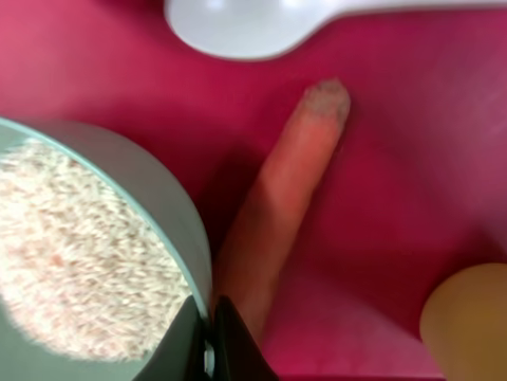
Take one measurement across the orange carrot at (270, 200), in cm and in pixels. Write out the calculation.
True size ≈ 2.2 cm
Edges: (249, 192), (304, 214)
Size in the image = √((304 - 249)² + (214 - 192)²) = 59 px
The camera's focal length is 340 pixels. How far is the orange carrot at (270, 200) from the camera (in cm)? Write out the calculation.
Distance from the camera = focal length × true size / size in the image = 340 × 2.2 / 59 = 12.7 cm
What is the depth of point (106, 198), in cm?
11.7
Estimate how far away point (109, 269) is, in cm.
12.3
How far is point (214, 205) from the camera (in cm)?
14.3
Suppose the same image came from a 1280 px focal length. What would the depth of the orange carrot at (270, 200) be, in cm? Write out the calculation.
Distance from the camera = focal length × true size / size in the image = 1280 × 2.2 / 59 = 47.7 cm
